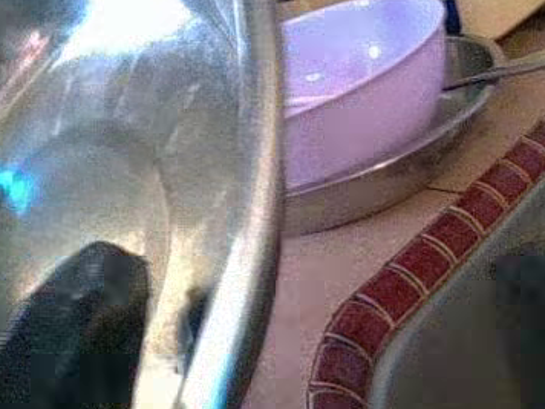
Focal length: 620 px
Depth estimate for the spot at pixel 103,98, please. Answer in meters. 0.156 meters
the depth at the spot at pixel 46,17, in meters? 0.173 meters
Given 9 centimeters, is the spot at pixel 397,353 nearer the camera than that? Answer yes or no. no
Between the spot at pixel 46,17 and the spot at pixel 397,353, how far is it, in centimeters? 15.2 centimeters
